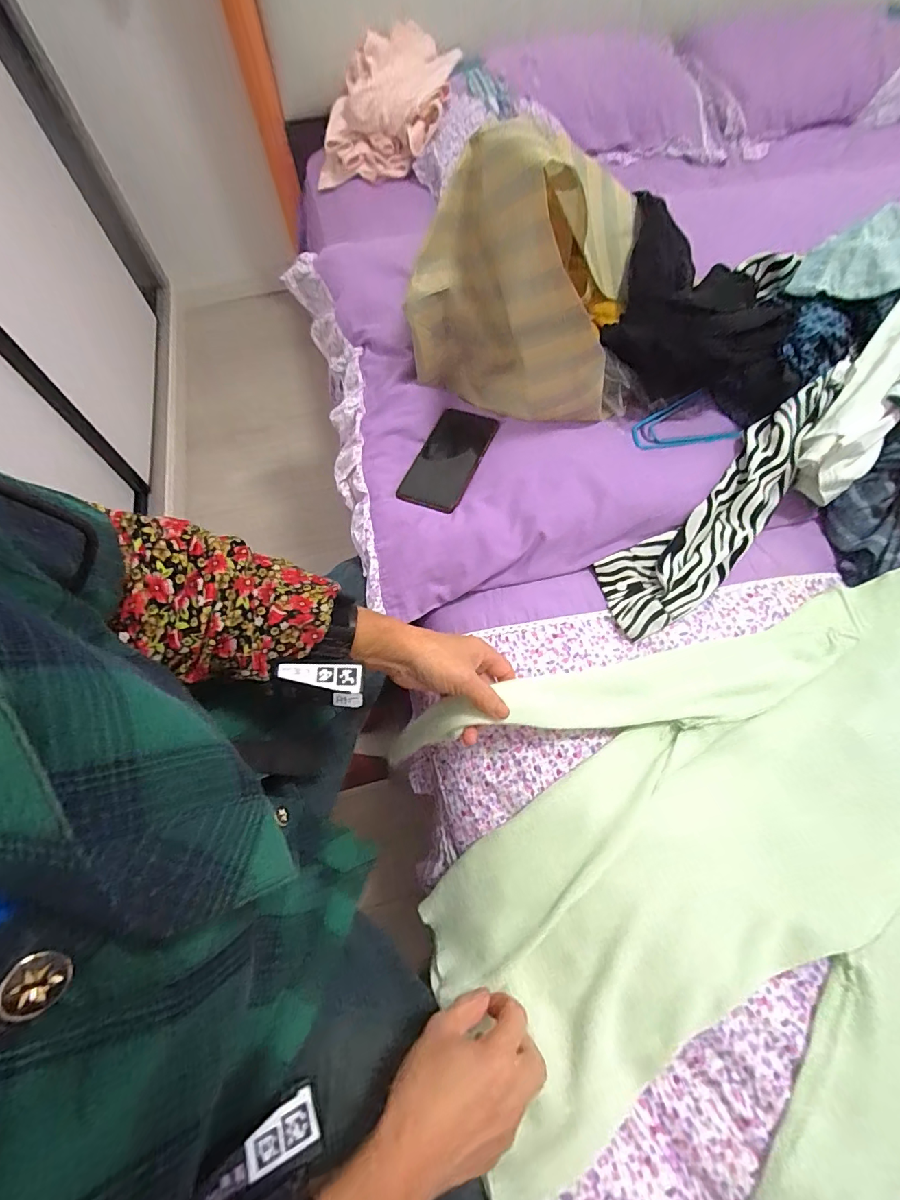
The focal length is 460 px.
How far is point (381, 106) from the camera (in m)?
1.038
